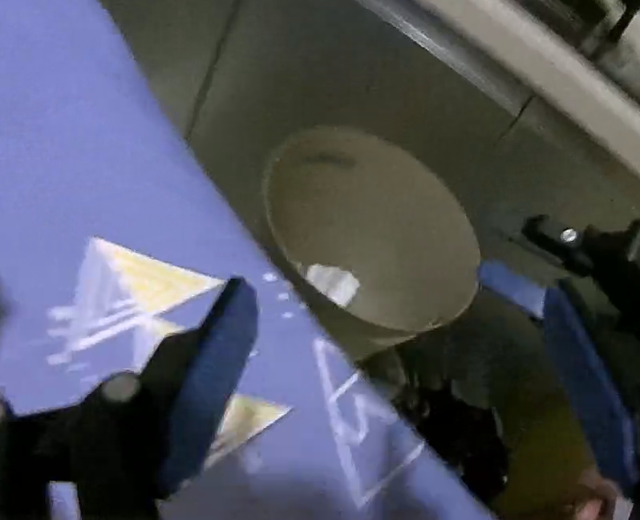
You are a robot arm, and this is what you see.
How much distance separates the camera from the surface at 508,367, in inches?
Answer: ~31.2 inches
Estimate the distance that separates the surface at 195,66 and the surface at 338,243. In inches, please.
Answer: ~14.0 inches
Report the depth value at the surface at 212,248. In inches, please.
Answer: ~11.4 inches
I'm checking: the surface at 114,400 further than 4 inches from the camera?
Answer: No
